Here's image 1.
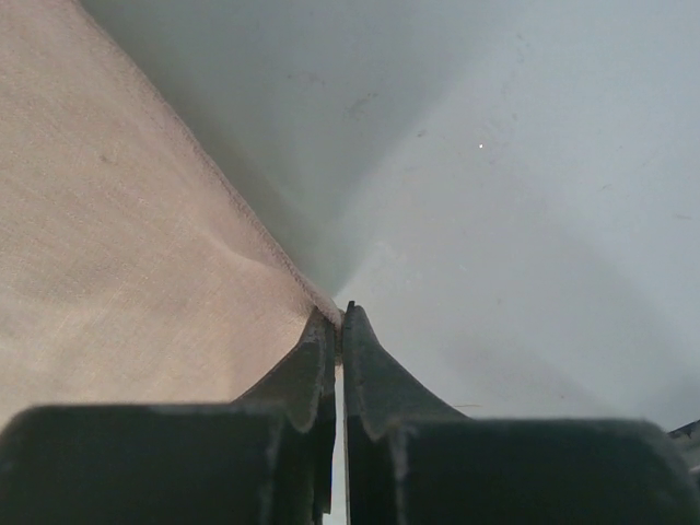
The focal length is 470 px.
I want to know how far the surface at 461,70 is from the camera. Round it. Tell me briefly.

The camera is 5 inches from the surface at 461,70.

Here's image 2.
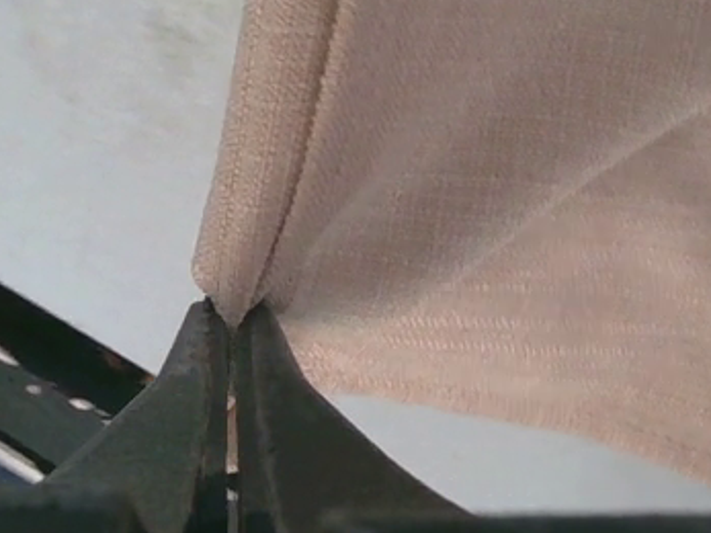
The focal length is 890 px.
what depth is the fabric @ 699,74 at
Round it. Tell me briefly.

I'd say 6 inches.

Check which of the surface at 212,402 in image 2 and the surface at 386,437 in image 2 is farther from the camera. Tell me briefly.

The surface at 386,437 in image 2, by depth.

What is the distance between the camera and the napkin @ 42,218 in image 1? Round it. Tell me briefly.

It's about 7 inches away.

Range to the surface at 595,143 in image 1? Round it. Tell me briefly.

I'd say 6 inches.

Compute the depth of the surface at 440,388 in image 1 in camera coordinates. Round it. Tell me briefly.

Approximately 8 inches.

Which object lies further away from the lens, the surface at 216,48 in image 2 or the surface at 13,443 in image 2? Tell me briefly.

That's the surface at 13,443 in image 2.

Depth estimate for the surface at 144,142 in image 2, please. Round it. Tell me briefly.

Looks like 8 inches.

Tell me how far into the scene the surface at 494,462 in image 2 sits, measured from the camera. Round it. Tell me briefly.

The surface at 494,462 in image 2 sits about 10 inches away.

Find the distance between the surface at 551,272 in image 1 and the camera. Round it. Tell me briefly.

About 7 inches.

